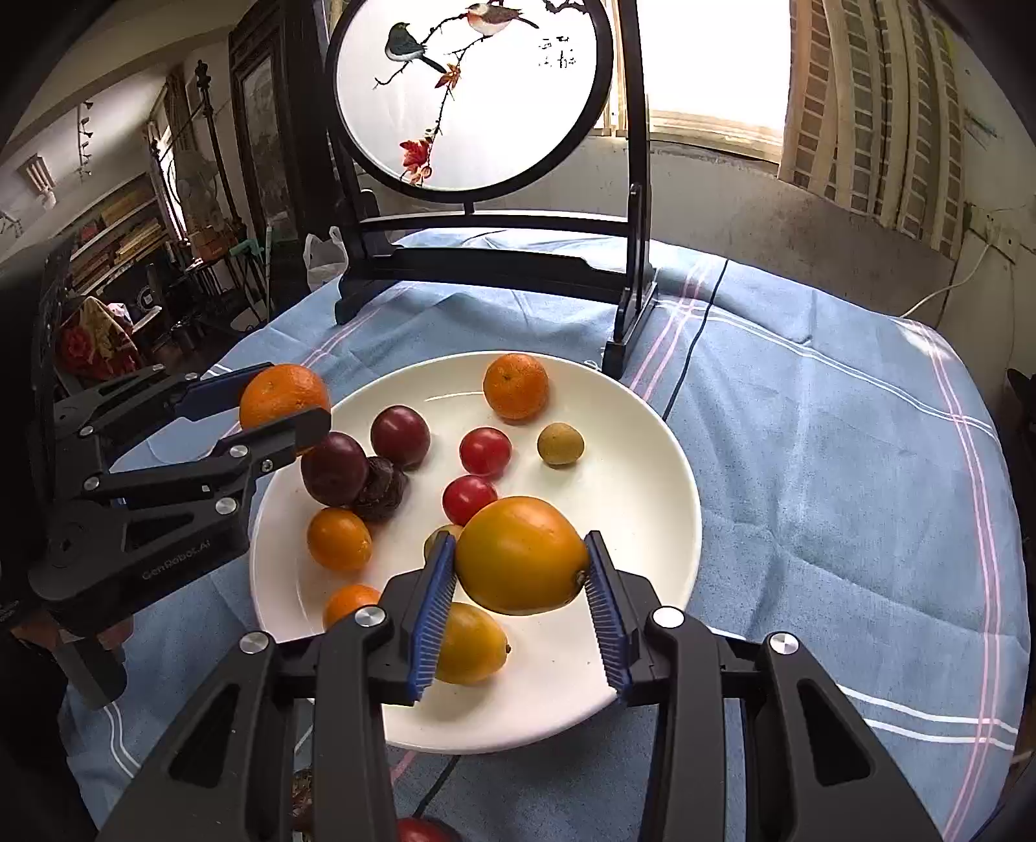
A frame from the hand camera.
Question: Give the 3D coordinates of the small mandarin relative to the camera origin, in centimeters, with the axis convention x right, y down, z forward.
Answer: (-0.3, -3.4, 25.4)

